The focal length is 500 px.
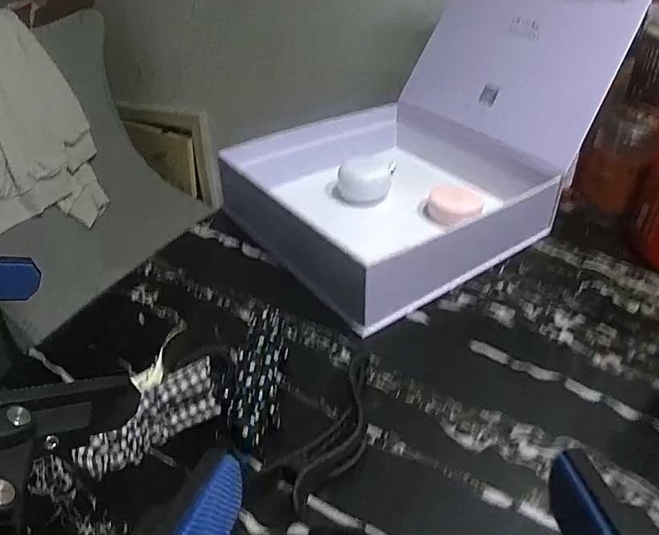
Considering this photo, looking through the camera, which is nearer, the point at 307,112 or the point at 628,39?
the point at 628,39

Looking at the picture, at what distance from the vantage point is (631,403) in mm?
275

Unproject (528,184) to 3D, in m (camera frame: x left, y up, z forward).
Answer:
(-0.185, 0.082, 0.436)

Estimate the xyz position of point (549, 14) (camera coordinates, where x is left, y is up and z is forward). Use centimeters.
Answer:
(-21.1, 26.5, 41.9)

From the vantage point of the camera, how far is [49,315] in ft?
2.58

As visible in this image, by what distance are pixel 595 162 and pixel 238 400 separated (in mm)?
399

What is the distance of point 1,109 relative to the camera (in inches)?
29.59

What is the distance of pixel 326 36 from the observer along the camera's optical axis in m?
0.74

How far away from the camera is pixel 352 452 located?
26.1 centimetres

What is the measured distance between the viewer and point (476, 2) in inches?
19.05

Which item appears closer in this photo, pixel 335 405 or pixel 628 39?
pixel 335 405

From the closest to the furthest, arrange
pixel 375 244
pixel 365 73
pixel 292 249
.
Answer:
pixel 292 249 → pixel 375 244 → pixel 365 73

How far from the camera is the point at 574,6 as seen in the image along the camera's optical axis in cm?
40.0

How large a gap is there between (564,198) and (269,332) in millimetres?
352

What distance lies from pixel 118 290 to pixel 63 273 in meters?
0.57

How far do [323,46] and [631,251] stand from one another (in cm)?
57.6

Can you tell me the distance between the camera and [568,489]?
0.09 m

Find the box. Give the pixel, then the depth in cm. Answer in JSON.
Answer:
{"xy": [398, 200], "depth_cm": 47.8}
